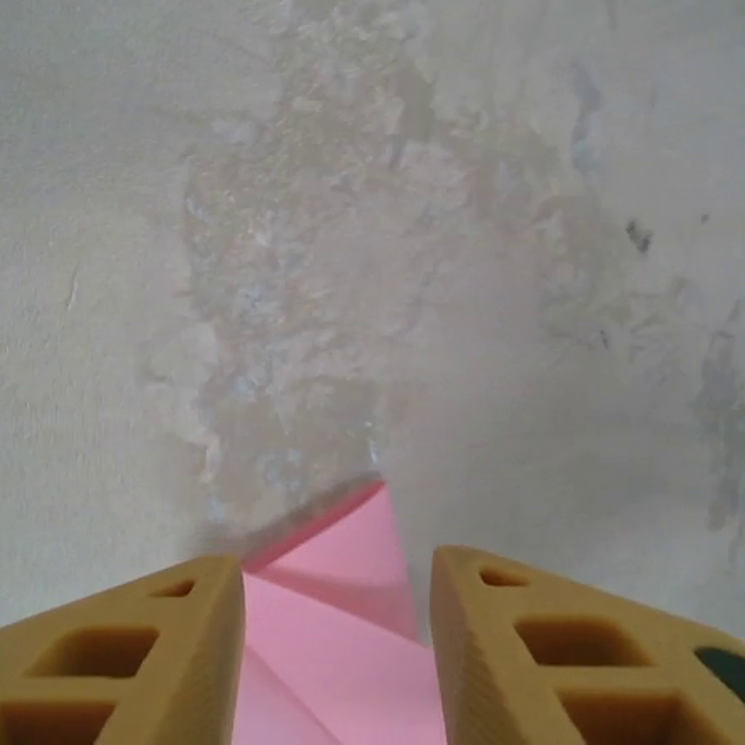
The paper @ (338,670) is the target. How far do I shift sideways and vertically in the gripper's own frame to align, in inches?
It's 0.1 in right and 5.6 in down.
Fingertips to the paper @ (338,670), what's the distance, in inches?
Estimated at 6.7 in.
